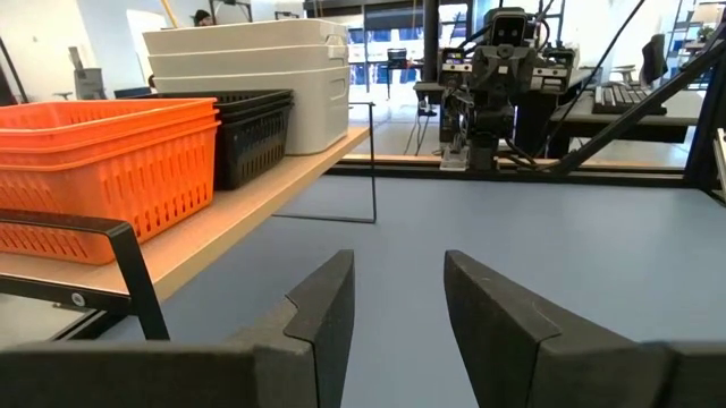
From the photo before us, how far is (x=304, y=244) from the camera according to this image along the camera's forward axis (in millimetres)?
536

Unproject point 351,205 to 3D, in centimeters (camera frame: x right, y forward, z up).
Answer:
(-2.7, 66.4, 0.3)

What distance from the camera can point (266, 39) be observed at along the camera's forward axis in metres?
0.345

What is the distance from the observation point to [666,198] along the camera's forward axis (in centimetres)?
62.7

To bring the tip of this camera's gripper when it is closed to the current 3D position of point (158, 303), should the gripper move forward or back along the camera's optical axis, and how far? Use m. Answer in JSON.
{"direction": "forward", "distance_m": 0.073}

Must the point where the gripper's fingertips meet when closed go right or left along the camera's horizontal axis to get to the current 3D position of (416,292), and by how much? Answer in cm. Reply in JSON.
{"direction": "right", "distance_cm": 4.7}

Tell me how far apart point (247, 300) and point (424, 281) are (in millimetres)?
204

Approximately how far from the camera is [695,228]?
1.708 feet

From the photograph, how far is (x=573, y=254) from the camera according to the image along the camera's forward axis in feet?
1.554

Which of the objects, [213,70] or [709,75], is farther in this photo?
[709,75]

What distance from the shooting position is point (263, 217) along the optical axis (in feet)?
0.893

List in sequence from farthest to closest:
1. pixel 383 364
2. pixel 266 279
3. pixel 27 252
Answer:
pixel 266 279 > pixel 383 364 > pixel 27 252

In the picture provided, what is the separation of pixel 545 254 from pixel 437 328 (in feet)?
0.687

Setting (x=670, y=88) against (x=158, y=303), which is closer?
(x=158, y=303)

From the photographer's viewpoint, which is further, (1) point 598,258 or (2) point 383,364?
(1) point 598,258

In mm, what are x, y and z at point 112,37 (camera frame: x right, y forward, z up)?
(-2915, 4179, 1954)

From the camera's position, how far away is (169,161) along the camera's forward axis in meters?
0.216

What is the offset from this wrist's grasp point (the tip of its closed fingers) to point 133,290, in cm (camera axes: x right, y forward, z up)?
(-11.9, 6.0, -2.0)

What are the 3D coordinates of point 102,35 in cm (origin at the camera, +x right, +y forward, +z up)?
(-297.8, 410.3, 194.4)

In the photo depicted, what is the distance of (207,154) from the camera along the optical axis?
0.247m

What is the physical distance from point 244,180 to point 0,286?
0.523ft

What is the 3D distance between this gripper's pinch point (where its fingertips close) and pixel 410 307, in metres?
0.296

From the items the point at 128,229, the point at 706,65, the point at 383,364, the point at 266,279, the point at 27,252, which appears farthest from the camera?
the point at 706,65

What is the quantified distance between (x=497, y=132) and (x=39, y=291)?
693 millimetres

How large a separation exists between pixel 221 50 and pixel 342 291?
0.352 m

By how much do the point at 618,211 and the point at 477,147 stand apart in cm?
26.3

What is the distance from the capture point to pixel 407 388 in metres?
0.296
